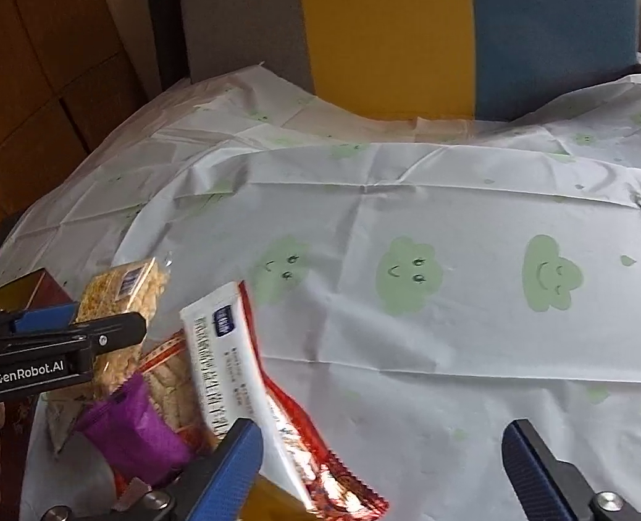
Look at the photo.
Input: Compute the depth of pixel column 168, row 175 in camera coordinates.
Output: 45.4 cm.
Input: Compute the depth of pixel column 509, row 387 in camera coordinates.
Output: 18.0 cm.
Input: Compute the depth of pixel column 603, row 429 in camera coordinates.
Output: 14.6 cm.
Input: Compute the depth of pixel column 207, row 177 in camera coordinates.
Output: 41.0 cm.
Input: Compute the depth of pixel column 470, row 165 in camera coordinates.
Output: 32.2 cm.
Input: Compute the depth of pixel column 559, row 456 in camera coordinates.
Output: 14.5 cm.
